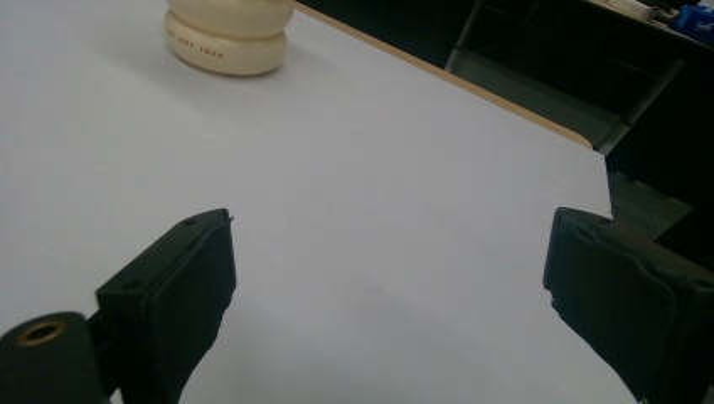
Give me the range from the camera to pixel column 356, row 73. Report lengths in m. Roughly is fine.
0.39 m.

From where this photo was taken, how far away is pixel column 367, row 273? Report lengths in m. Roughly is fine.
0.20 m.

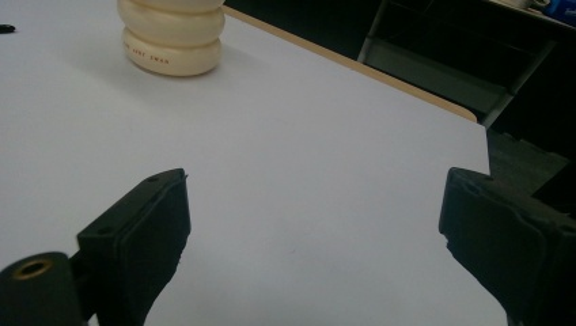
Give me the range from the camera to pixel column 367, row 72. Report lengths in m. Roughly is fine.
0.50 m.

From where this photo was taken, how far away is pixel column 497, row 159? Report lengths in m. Roughly is fine.
1.72 m.

